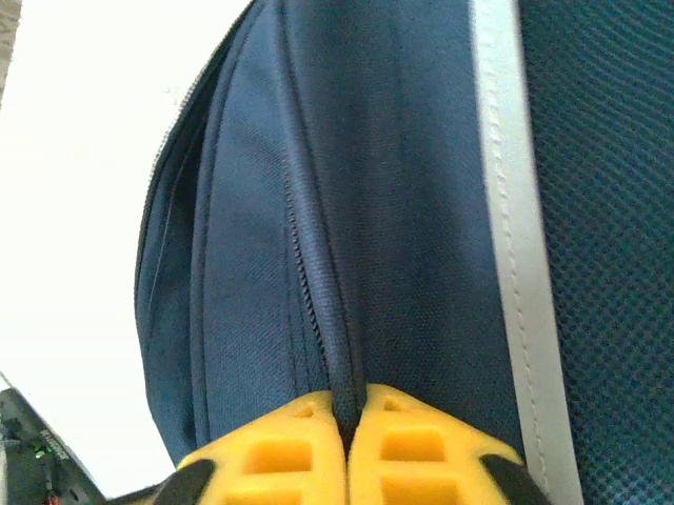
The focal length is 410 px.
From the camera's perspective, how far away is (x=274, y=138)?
0.107 meters

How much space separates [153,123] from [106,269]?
14.0 centimetres

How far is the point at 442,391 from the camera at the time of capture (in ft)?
0.336

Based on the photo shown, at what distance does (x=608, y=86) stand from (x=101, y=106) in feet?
1.311

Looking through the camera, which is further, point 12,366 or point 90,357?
point 12,366

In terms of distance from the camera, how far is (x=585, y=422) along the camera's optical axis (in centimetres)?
9.0

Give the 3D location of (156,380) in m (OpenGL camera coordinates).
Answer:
(-0.057, -0.040, -0.126)

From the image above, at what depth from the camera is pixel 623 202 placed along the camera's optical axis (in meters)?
0.090

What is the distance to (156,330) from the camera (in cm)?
12.6

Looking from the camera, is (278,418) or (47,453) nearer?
(278,418)

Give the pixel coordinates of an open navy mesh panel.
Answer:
(611, 210)

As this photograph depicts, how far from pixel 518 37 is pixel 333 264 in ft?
0.222

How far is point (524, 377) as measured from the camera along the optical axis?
0.311ft

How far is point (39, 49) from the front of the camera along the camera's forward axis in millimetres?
403

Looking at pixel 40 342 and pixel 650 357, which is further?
pixel 40 342

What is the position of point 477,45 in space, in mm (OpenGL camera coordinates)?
(33, 49, -97)

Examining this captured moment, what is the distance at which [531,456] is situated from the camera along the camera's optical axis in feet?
0.311

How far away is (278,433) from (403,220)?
5.9cm
